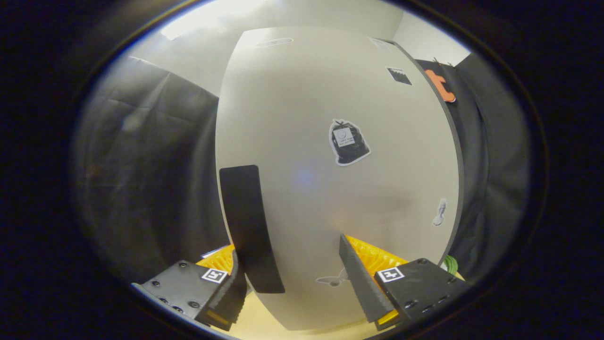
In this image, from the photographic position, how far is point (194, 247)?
595 mm

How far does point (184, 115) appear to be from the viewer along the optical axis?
62.8cm

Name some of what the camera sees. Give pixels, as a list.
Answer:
- cabinet door (339,189)

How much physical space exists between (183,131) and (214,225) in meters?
0.66

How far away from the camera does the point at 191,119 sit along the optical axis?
682mm

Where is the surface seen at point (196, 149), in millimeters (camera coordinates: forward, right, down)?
(724, -634, -174)

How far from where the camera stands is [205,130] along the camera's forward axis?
0.78 m

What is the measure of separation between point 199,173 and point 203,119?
398 millimetres

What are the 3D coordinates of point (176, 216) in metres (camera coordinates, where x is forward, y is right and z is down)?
(0.558, -0.661, 0.240)

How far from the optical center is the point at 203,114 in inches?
30.07

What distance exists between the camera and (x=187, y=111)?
64.4 centimetres

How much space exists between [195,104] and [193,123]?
156 millimetres

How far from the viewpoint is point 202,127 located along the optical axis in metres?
0.76

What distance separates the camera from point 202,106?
749mm

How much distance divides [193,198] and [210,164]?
0.26 m
